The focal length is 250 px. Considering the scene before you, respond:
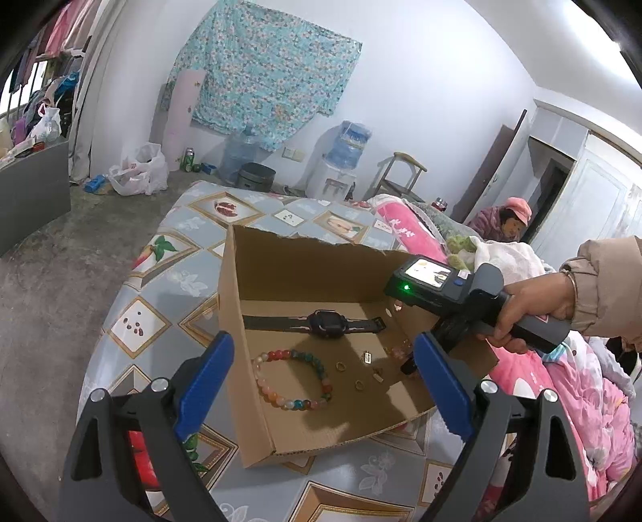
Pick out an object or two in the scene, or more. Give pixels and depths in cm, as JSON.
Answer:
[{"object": "pink hat", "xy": [519, 206], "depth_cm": 117.5}, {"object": "open cardboard box", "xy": [230, 281], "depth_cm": 19.4}]

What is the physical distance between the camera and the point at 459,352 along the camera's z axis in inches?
11.04

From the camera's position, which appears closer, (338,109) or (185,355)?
(185,355)

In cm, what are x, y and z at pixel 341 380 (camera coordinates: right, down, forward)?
(2.4, 13.2, 27.6)

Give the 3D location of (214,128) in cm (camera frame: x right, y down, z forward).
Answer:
(-81.4, -107.9, 152.6)

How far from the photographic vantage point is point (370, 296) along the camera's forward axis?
407 mm

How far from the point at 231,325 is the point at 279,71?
192.8 centimetres

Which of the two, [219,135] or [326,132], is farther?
[326,132]

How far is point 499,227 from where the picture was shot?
132.3 centimetres

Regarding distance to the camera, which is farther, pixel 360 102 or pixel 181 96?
pixel 360 102

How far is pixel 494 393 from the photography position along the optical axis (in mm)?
62

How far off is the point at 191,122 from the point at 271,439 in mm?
2048

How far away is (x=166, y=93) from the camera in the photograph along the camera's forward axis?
1176 mm

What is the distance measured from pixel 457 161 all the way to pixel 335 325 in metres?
2.547

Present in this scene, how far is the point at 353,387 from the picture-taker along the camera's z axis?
27.5 centimetres

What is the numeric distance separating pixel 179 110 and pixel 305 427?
186.5cm

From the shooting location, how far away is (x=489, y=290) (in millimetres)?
193

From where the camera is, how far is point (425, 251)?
2.183 ft
